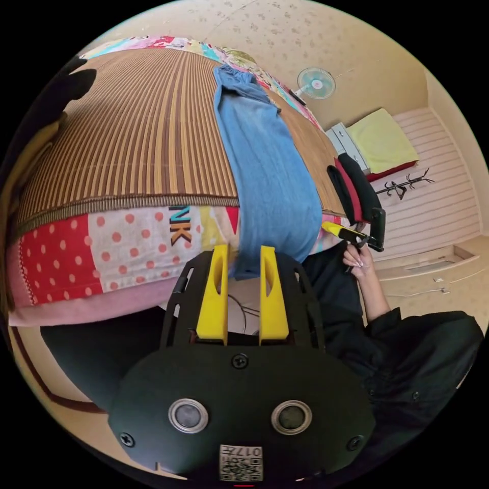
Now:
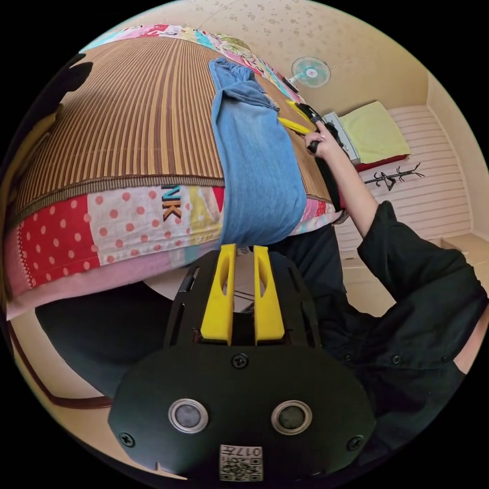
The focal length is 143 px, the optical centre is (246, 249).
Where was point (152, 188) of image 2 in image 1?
[159, 209]
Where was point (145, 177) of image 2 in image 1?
[151, 196]
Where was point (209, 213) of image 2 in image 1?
[222, 235]
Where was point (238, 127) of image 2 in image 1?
[250, 141]
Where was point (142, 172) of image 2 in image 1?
[148, 191]
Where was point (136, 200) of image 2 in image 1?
[141, 223]
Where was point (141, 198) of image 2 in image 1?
[147, 221]
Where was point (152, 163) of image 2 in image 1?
[159, 181]
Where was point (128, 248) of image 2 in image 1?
[133, 275]
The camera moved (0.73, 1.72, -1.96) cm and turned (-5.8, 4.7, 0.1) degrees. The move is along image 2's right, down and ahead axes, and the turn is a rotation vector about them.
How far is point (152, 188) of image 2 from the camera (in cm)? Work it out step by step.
Same point in image 1: (159, 209)
Lens distortion: too large to triangulate
Depth ≈ 14.5 cm
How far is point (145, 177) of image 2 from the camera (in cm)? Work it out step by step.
Same point in image 1: (151, 196)
Lens distortion: too large to triangulate
Depth ≈ 13.6 cm
